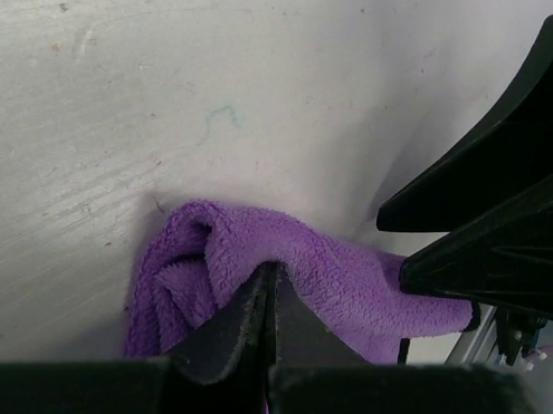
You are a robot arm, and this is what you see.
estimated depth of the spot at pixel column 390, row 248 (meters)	0.236
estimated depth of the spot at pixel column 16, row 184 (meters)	0.103
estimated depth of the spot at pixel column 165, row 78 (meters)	0.127
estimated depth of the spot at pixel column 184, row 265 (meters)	0.129
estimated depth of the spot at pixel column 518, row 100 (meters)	0.181
